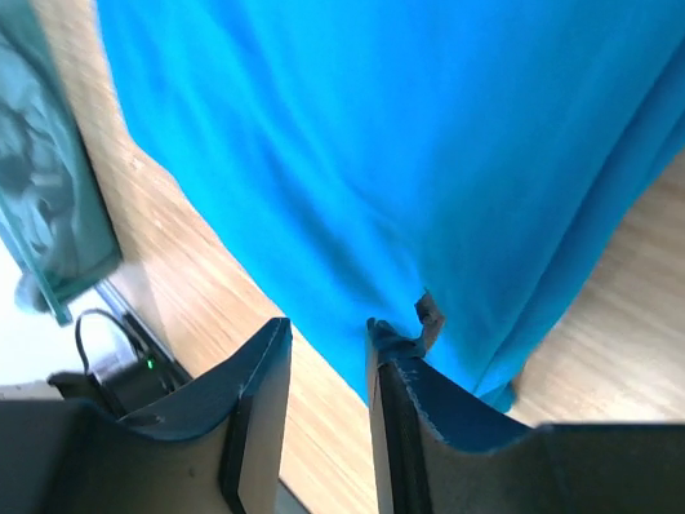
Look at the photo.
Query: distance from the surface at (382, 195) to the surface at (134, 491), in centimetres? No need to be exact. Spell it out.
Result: Eleven centimetres
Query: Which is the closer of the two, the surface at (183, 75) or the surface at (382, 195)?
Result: The surface at (382, 195)
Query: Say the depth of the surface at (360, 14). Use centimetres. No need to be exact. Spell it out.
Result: Thirteen centimetres
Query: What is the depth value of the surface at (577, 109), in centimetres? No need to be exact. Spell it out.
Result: Ten centimetres
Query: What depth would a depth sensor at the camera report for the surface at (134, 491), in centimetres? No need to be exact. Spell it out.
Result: Five centimetres
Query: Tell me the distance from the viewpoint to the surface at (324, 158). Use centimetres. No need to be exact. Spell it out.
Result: Fifteen centimetres
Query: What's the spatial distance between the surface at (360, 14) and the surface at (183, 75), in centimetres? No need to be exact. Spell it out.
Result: Nine centimetres
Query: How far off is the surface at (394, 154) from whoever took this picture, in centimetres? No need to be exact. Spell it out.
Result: Fourteen centimetres
